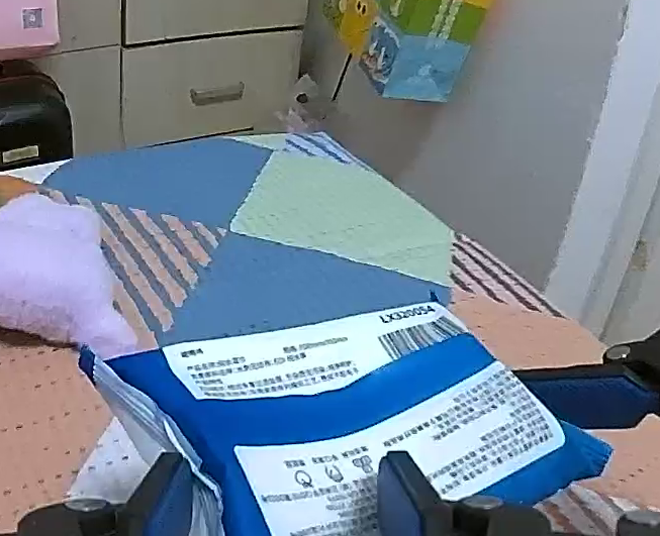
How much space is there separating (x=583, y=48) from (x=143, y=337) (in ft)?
2.208

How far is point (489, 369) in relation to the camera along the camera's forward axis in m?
0.203

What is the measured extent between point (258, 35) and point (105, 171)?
2.889 ft

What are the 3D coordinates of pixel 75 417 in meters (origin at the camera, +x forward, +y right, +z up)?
(0.280, -0.099, -0.058)

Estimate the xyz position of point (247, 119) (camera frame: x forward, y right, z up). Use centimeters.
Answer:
(134.5, -14.8, 27.0)

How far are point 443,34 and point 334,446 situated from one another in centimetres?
82.9

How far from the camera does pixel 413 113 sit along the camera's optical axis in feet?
3.645

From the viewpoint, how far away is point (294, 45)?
4.331ft

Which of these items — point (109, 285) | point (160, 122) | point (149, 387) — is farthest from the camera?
point (160, 122)

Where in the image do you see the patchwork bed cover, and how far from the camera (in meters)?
(323, 217), 0.443 meters

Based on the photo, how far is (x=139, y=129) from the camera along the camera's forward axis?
1226 mm

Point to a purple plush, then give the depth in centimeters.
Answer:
[30,272], 29.3 centimeters

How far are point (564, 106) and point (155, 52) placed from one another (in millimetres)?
660

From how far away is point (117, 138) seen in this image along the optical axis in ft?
3.951

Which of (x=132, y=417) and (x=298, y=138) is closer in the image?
(x=132, y=417)

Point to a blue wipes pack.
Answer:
(343,430)

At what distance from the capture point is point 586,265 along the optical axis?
94.7cm

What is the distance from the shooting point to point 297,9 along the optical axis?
1282 millimetres

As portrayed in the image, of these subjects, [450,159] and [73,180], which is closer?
[73,180]

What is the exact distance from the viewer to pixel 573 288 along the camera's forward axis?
3.157 feet
